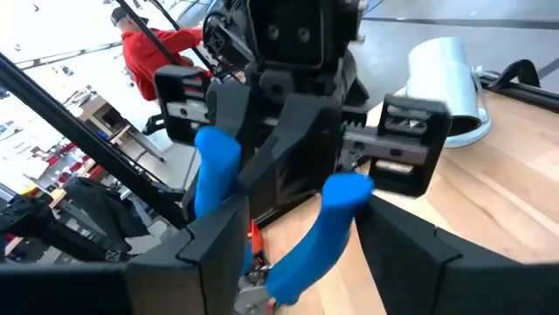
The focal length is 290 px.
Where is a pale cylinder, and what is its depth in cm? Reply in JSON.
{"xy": [445, 80], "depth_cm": 46.3}
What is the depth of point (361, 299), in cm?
43.3
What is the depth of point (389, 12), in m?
3.98
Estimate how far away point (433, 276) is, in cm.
6.2
